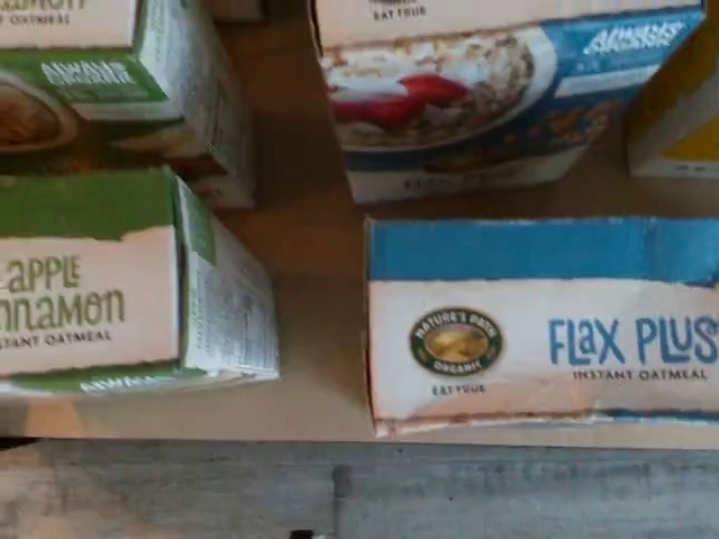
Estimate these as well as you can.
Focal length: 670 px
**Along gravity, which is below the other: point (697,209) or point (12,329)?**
Point (697,209).

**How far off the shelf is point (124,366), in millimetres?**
203 mm.

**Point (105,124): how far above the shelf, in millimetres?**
146 mm.

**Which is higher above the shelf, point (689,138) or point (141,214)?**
Point (141,214).

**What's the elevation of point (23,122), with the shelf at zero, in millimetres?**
148 mm.

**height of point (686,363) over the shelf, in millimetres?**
199 mm.

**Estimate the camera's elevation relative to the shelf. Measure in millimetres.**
407 mm.

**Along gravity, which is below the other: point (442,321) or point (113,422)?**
Point (113,422).

